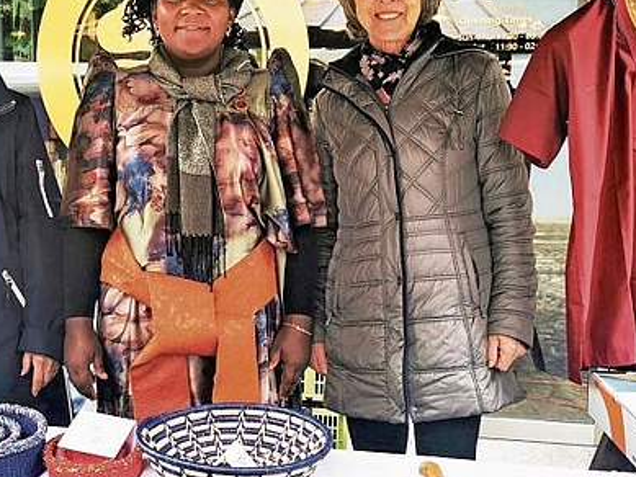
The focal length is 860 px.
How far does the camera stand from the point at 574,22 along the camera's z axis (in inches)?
79.8

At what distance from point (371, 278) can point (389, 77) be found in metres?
0.48

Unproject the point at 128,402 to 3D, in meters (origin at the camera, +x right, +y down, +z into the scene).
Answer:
(-0.42, 0.37, 1.89)

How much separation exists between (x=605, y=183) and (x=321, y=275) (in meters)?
0.69

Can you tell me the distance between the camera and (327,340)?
2.09 m

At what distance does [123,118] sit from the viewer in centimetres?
191

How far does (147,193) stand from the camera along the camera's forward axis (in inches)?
73.8

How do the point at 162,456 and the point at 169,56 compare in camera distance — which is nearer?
the point at 162,456

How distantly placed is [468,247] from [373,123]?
0.36 meters

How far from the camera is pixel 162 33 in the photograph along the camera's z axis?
1954 millimetres

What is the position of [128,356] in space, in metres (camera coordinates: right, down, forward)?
(-0.42, 0.26, 1.88)

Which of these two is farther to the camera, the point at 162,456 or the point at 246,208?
the point at 246,208

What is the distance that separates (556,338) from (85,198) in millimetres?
2414

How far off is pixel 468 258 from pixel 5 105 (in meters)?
1.13

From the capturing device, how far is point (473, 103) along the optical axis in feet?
6.69

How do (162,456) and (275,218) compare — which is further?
(275,218)

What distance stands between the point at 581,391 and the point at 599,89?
7.08 feet

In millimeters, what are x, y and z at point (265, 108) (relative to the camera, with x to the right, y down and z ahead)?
(-120, -297, 1961)

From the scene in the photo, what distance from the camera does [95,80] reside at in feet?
6.38

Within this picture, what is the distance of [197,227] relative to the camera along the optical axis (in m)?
1.86

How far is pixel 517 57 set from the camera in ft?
11.0
